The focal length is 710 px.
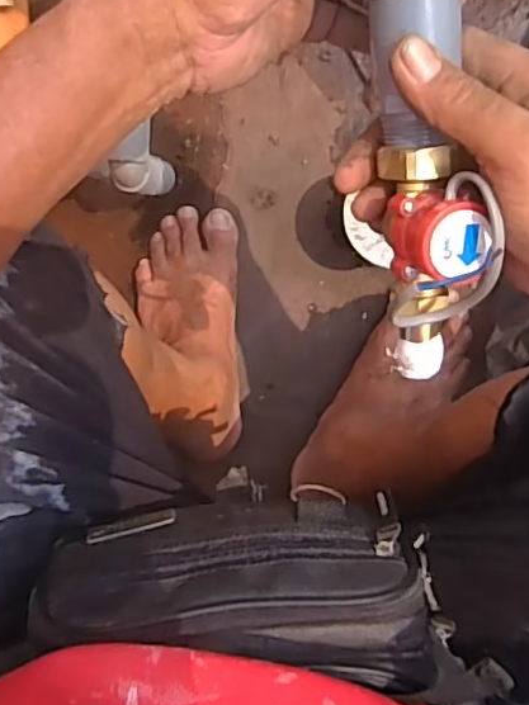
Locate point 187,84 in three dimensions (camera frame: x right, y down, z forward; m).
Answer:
(-0.033, -0.116, 0.299)

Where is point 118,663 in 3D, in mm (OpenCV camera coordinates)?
(-59, 125, 301)

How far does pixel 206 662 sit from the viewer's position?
30.2cm

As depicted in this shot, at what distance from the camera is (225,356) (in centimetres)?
69.1

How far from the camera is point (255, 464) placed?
0.774 metres

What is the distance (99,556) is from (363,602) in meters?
0.130

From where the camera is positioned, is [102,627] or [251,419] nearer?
[102,627]

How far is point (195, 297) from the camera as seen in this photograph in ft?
2.344

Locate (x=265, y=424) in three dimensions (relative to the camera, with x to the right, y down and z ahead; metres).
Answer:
(0.001, 0.075, 0.772)

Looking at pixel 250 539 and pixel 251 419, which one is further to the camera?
pixel 251 419

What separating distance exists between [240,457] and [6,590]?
1.268 feet

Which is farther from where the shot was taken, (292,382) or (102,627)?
(292,382)

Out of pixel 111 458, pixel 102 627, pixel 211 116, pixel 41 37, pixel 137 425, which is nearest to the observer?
pixel 41 37

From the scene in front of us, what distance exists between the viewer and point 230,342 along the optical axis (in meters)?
0.717

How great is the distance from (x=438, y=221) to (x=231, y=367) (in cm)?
42.2

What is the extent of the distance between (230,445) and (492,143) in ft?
1.687

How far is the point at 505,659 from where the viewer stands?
15.87 inches

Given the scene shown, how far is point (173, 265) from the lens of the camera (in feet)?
2.407

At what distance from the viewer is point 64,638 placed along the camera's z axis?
31.9 cm

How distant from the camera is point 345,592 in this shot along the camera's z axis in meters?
0.331

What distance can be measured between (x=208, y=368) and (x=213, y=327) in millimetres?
59

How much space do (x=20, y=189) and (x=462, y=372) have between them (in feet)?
1.748

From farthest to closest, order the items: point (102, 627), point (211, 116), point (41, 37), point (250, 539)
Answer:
point (211, 116), point (250, 539), point (102, 627), point (41, 37)
